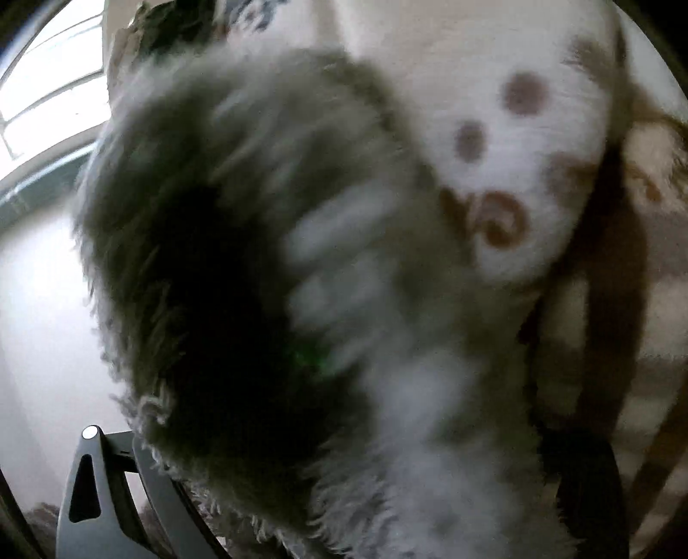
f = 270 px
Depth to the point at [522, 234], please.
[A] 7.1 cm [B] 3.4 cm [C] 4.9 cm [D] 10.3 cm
[C]
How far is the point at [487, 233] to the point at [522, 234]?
0.9 cm
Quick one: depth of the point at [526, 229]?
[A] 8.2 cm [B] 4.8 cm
[B]
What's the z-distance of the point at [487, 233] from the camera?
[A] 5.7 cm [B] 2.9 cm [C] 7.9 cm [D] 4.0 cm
[A]
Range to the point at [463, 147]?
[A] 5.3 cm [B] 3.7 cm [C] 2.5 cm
[A]
